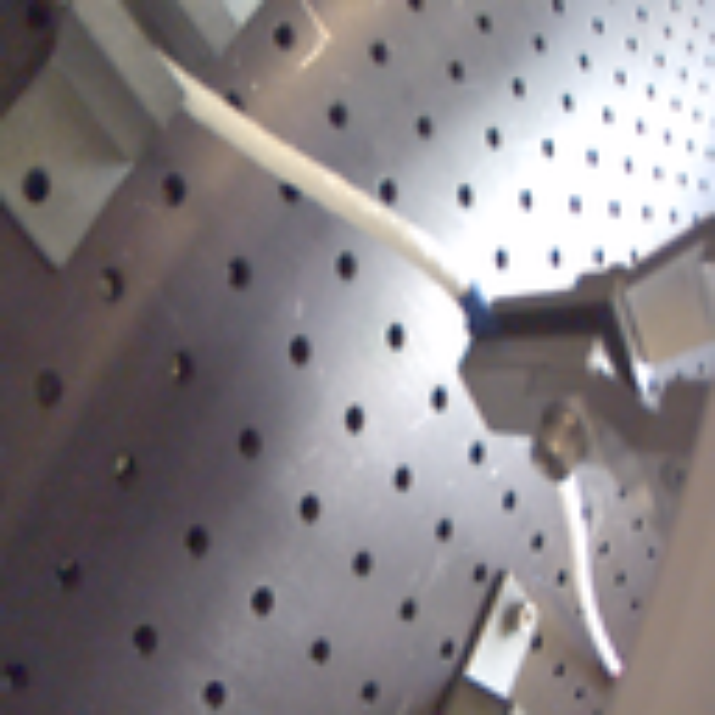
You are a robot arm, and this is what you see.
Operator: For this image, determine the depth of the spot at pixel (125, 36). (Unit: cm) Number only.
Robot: 10.0
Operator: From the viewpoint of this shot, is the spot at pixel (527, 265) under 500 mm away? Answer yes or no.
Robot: yes
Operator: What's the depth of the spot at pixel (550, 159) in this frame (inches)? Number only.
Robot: 8.4
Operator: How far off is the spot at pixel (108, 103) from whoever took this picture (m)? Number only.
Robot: 0.111
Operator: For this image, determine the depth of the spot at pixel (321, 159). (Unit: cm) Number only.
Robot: 15.6
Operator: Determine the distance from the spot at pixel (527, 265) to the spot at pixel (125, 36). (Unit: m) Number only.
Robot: 0.151
